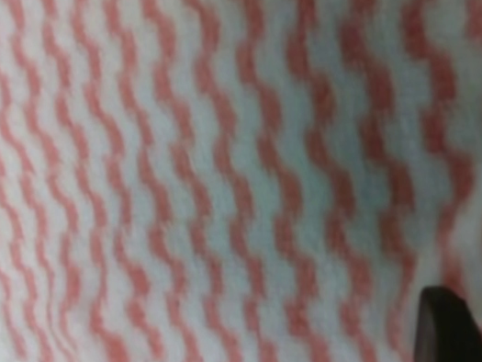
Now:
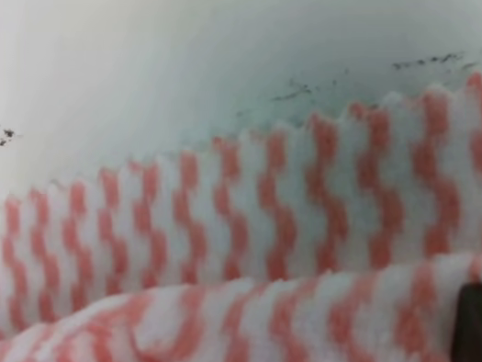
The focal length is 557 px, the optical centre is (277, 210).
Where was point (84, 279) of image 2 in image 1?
out of view
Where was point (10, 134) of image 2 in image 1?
out of view
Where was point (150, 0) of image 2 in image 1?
out of view
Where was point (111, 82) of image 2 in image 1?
out of view
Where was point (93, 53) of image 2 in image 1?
out of view
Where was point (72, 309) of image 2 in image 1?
out of view
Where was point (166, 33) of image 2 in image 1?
out of view
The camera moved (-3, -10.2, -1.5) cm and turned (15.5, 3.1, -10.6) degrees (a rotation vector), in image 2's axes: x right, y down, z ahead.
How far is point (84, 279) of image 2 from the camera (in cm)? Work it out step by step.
In image 1: out of view, so can't triangulate
Depth ≈ 17.8 cm
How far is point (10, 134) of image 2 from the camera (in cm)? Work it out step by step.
In image 1: out of view, so can't triangulate
Depth ≈ 20.2 cm
